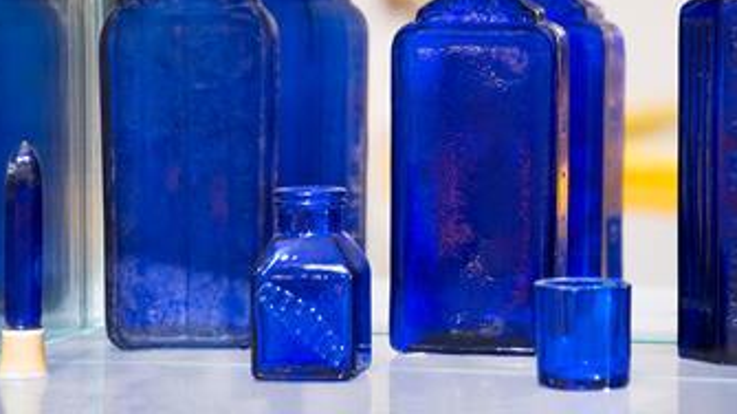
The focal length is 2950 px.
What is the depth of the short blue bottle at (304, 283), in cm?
107.2
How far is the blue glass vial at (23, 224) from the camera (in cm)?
109.9
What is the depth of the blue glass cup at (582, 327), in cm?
104.9
